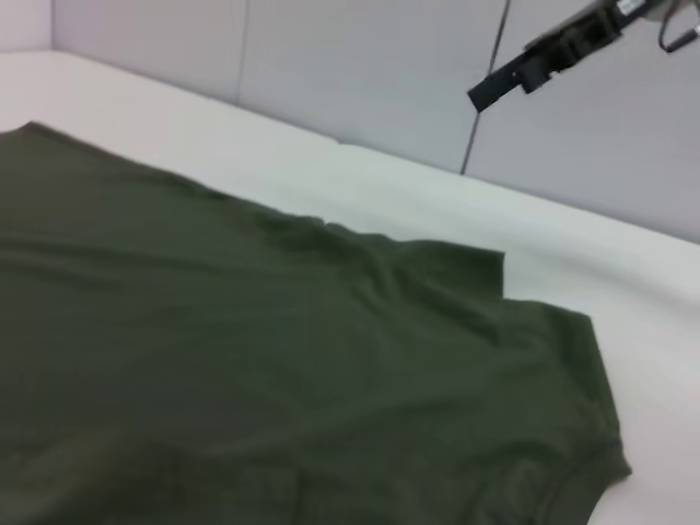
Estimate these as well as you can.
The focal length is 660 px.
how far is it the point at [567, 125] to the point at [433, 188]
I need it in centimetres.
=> 18.1cm.
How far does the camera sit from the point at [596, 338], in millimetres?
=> 518mm.
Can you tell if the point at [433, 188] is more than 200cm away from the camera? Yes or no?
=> No.
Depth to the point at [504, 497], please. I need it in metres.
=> 0.355m.
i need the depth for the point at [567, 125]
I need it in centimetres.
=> 82.9cm.
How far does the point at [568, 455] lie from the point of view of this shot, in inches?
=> 15.6in.
